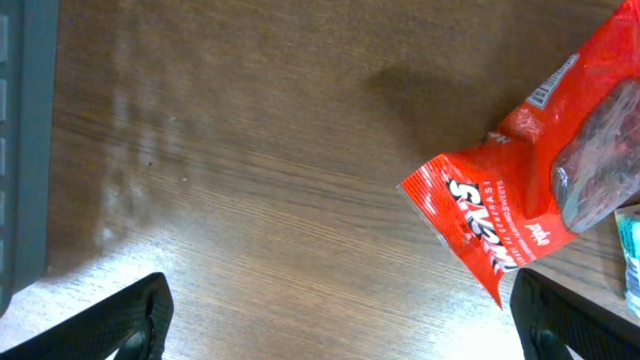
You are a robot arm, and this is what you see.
How far apart are the jaw tips and the red snack packet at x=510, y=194?
[A] 59 millimeters [B] 28 millimeters [C] 13 millimeters [D] 124 millimeters
D
